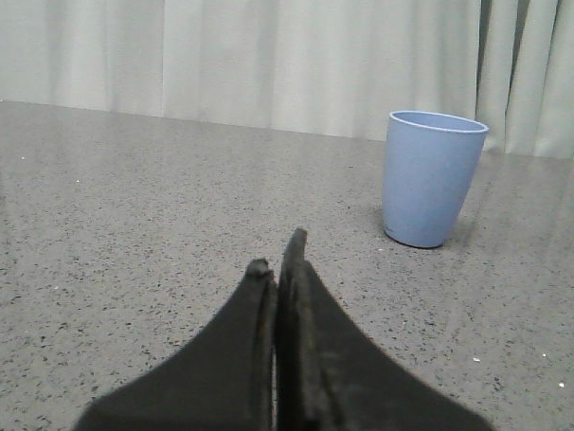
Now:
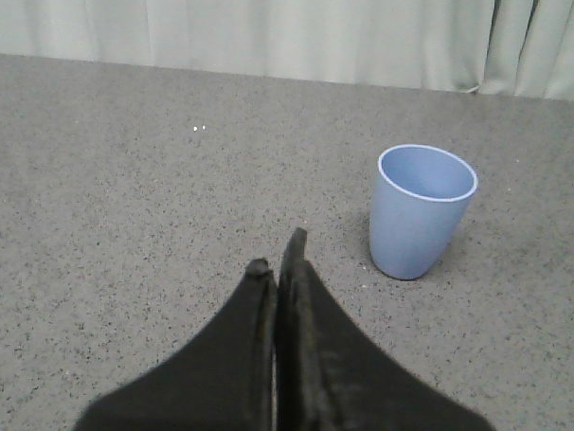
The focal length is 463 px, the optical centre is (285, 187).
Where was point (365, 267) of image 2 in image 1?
[379, 238]
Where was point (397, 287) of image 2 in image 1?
[415, 252]
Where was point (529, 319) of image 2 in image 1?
[559, 280]
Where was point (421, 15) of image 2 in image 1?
[413, 74]
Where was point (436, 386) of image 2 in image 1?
[470, 319]
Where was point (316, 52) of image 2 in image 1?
[317, 107]
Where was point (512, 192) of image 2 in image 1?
[519, 204]
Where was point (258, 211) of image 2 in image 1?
[265, 200]
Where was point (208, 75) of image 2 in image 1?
[215, 126]
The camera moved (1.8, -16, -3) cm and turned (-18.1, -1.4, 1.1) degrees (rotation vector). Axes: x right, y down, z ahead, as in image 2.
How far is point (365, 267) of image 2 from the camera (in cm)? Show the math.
In image 1: (379, 238)
Lens distortion: small
With the camera's turn undone = (379, 238) rotated by (18.1, 1.4, -1.1) degrees = (392, 88)
Shift in y = 88 - 267 = -179 px
Pixels from centre = 88 - 187 = -99 px
Depth = (focal length × move down - pixels from centre × move ahead) / shift = (463 × (-16) - (-99) × (-3)) / (-179) = (-7408 - 297) / (-179) = -7705 / (-179) = 43.0 cm
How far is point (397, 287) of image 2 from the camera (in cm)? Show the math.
In image 1: (415, 252)
Lens distortion: small
With the camera's turn undone = (415, 252) rotated by (18.1, 1.4, -1.1) degrees = (428, 102)
Shift in y = 102 - 287 = -185 px
Pixels from centre = 102 - 187 = -85 px
Depth = (focal length × move down - pixels from centre × move ahead) / shift = (463 × (-16) - (-85) × (-3)) / (-185) = (-7408 - 255) / (-185) = -7663 / (-185) = 41.4 cm
